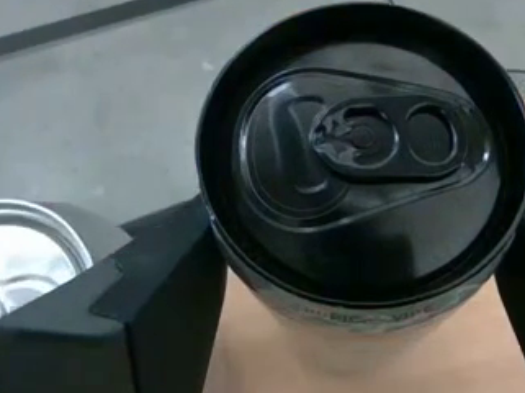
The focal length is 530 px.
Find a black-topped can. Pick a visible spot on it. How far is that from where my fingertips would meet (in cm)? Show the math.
Where the fingertips would meet: at (372, 217), depth ≈ 10.9 cm
Black-topped can: at (365, 185), depth ≈ 8.6 cm
Forward = object depth - fingertip depth = 8.6 - 10.9 = -2.3 cm
Right of the fingertips ≈ -0.3 cm
Down from the fingertips ≈ -0.9 cm
Total distance = sqrt(forward^2 + right^2 + down^2) = sqrt((-2.3)^2 + (-0.3)^2 + (-0.9)^2) = 2.5 cm
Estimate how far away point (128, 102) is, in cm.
141.6
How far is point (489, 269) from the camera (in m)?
0.083
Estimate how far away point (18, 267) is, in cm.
11.1
